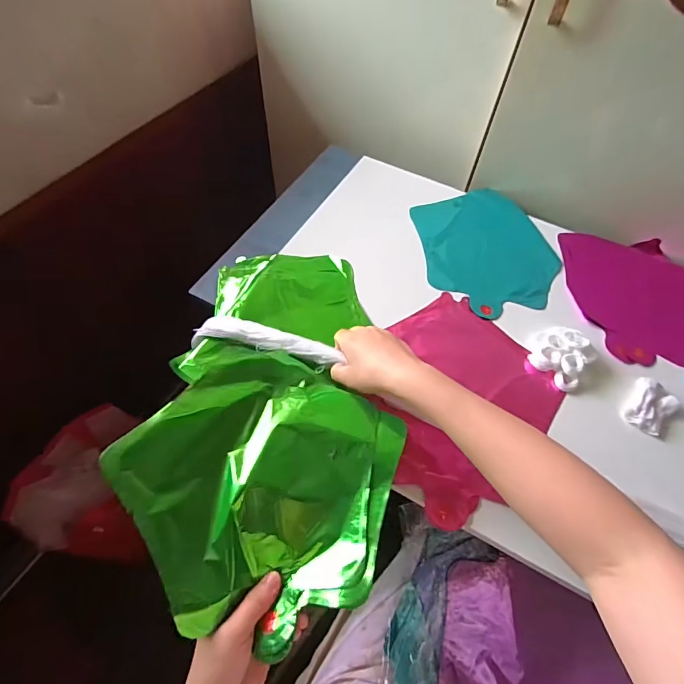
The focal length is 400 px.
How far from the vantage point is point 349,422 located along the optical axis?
0.39 meters

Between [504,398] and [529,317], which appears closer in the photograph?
[504,398]

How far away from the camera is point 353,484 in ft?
1.20

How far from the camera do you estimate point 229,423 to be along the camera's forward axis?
390 mm

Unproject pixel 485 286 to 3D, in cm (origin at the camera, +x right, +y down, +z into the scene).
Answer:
(20.3, -7.8, 56.8)

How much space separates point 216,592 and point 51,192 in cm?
76.4

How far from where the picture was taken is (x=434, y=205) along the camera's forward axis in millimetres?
647

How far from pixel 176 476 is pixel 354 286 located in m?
0.32

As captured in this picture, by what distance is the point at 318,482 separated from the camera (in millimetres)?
365

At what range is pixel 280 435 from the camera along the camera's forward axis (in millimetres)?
384

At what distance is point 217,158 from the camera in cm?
98.9

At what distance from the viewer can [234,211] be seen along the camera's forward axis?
105.9cm

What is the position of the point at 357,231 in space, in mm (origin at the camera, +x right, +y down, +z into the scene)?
(23, -171, 619)

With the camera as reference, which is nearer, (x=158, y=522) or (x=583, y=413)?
(x=158, y=522)

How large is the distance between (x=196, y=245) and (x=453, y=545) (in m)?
0.88

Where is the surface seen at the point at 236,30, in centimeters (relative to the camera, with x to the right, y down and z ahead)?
(-22.8, -67.4, 87.0)

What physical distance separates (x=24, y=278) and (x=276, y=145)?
57.7 centimetres

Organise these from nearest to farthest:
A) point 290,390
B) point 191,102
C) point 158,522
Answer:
point 158,522, point 290,390, point 191,102

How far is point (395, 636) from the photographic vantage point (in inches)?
17.83

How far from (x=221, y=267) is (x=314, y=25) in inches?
20.09

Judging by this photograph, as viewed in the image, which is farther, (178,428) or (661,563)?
(178,428)

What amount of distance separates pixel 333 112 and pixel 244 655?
34.77 inches

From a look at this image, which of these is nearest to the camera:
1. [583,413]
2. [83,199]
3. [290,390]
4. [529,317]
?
[290,390]
